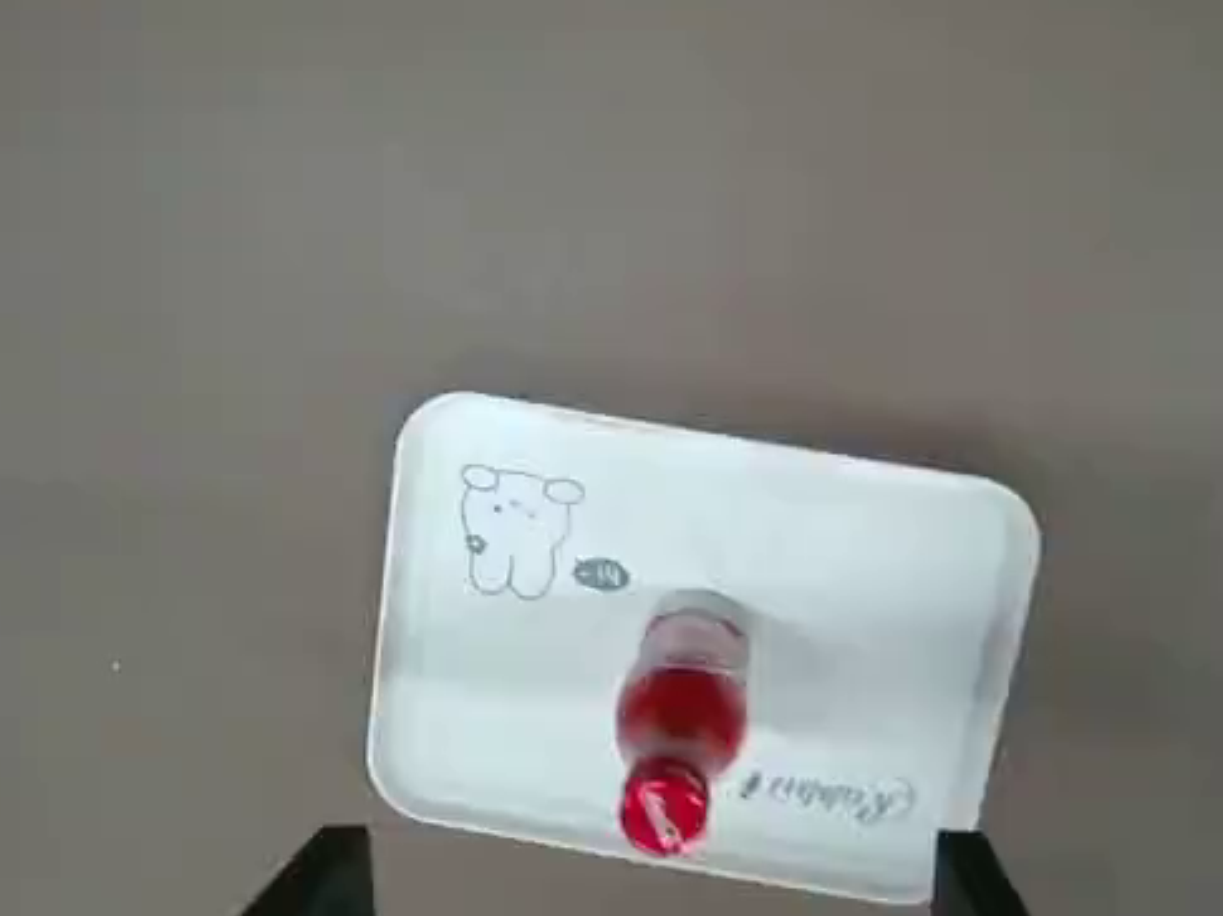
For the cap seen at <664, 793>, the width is 1.1 in.
